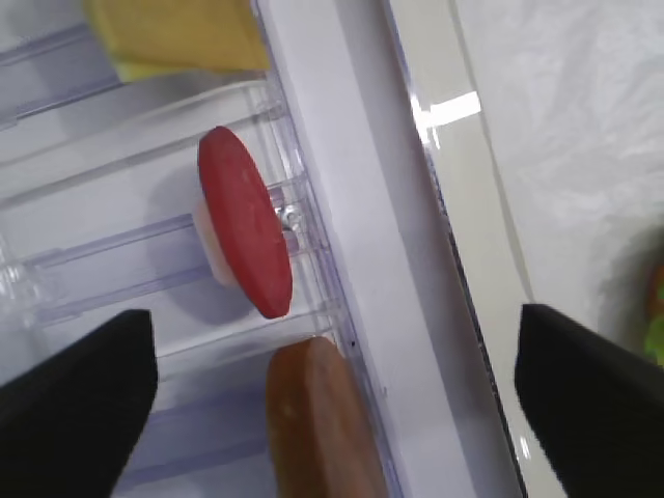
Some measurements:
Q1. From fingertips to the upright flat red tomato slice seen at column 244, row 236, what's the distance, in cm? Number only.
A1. 8.1

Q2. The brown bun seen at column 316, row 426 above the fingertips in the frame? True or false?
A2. False.

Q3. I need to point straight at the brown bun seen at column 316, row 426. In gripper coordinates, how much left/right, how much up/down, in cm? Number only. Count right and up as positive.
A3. -0.6, -6.0

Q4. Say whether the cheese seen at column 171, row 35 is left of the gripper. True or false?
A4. True.

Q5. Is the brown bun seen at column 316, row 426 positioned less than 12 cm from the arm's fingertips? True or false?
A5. True.

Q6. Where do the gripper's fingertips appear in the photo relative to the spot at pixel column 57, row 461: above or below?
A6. Above.

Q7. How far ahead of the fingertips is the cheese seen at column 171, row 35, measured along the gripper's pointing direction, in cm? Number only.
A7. 10.8

